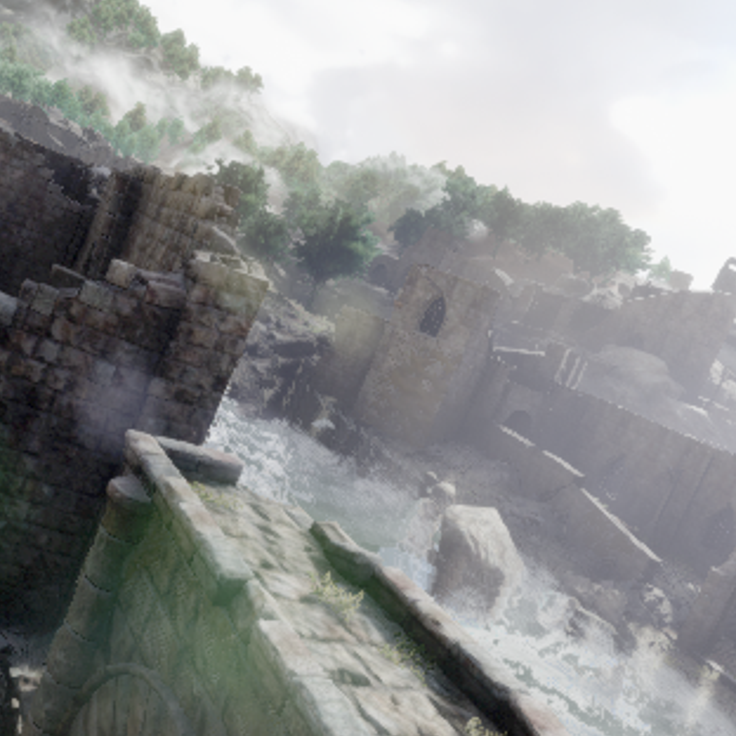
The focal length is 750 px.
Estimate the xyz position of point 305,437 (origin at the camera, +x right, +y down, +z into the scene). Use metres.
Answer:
(-4.22, 4.42, 48.07)

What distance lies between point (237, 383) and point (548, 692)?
28.9 meters

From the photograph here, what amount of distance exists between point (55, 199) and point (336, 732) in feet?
94.8

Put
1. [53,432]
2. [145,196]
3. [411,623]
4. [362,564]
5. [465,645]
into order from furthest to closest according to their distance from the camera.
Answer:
[145,196]
[53,432]
[362,564]
[411,623]
[465,645]

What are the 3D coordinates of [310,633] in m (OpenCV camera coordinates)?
(-0.56, 2.42, 6.92)

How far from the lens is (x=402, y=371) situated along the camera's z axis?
5187cm

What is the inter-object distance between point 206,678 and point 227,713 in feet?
1.60

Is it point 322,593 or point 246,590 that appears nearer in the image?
point 246,590

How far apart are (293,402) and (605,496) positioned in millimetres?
21719

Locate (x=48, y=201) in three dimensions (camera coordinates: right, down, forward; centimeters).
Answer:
(-1313, -681, 2915)

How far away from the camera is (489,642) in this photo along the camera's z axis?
32195 mm

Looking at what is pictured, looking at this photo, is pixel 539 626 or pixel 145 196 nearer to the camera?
pixel 145 196

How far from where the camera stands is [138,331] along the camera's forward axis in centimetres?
1277

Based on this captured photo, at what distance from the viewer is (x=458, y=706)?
270 inches

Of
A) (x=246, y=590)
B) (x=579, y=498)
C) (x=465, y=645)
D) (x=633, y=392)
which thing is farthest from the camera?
(x=633, y=392)

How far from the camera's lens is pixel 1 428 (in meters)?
12.2

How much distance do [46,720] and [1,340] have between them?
6.17 meters

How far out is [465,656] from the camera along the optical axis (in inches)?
283

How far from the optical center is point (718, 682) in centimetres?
3406

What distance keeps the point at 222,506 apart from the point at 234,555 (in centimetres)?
223

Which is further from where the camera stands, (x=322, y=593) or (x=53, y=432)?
(x=53, y=432)

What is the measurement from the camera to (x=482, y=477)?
155 ft

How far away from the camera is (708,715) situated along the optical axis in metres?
31.7
